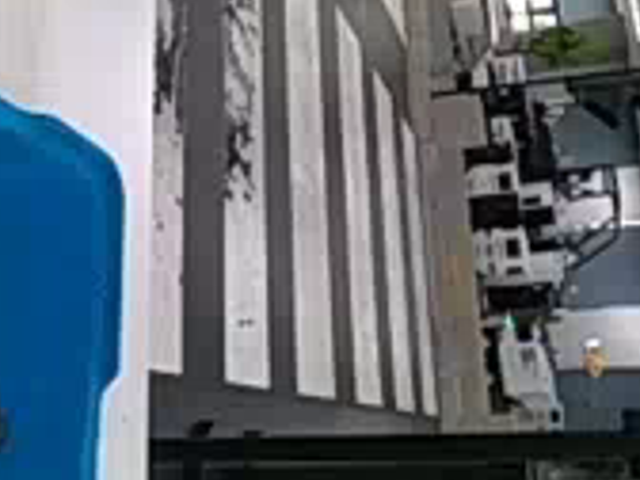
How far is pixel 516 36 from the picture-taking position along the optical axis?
36.496ft

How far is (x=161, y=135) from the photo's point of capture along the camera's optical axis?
2398mm

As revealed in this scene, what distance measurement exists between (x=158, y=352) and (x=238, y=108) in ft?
3.700

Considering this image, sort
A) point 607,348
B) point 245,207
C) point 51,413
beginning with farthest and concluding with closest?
1. point 607,348
2. point 245,207
3. point 51,413

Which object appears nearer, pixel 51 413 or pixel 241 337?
pixel 51 413

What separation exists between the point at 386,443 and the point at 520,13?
10.359 metres

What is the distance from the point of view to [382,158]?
18.450ft

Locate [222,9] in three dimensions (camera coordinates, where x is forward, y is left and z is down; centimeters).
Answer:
(300.1, 36.4, -85.8)

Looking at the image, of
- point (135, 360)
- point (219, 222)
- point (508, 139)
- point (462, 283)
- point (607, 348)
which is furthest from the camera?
point (607, 348)

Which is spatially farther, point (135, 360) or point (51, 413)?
point (135, 360)

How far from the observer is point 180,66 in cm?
256.7

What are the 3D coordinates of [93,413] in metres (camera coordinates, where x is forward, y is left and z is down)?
(0.420, 0.116, 0.088)

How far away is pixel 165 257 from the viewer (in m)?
2.349

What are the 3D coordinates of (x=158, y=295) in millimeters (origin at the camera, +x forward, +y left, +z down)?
(2293, 456, 153)

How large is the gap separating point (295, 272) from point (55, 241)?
3078 millimetres

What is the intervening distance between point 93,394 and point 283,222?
118.41 inches

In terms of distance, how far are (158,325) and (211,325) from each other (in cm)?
37.1

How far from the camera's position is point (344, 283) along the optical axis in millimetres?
4287

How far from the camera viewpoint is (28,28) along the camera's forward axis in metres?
0.507

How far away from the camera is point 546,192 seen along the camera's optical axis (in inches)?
416.32

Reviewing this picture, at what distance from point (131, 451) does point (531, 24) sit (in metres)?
11.280

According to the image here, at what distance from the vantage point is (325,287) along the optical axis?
3.918 meters

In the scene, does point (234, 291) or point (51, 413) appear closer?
point (51, 413)
